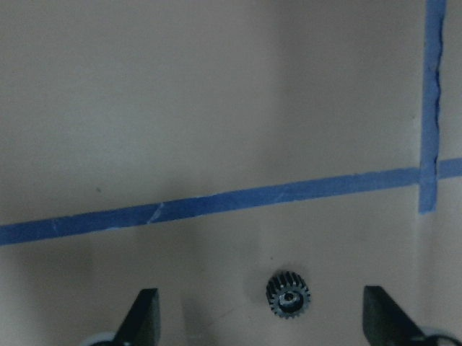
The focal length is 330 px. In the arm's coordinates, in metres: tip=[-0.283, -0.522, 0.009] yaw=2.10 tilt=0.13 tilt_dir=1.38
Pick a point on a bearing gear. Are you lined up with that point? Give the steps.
Bearing gear: at (288, 295)
Going straight down, the gripper lands at: (253, 276)
Gap right in the picture ≈ 0.019 m
Gap up in the picture ≈ -0.011 m
Picture right, in the arm's axes = (cos(yaw), sin(yaw)) = (cos(2.10), sin(2.10)) = (-0.505, 0.863)
Picture up, in the arm's axes = (-sin(yaw), cos(yaw)) = (-0.863, -0.505)
Move = gap right · picture right + gap up · picture up = 0.019 · (-0.505, 0.863) + (-0.011) · (-0.863, -0.505) = (0.000, 0.022) m
Goal = tip + move = (-0.283, -0.522) + (0.000, 0.022) = (-0.283, -0.500) m
Distance to move = √(0.000² + 0.022²) = 0.022 m
Lined up (within 0.02 m)? 0.022 ≥ 0.02, so no
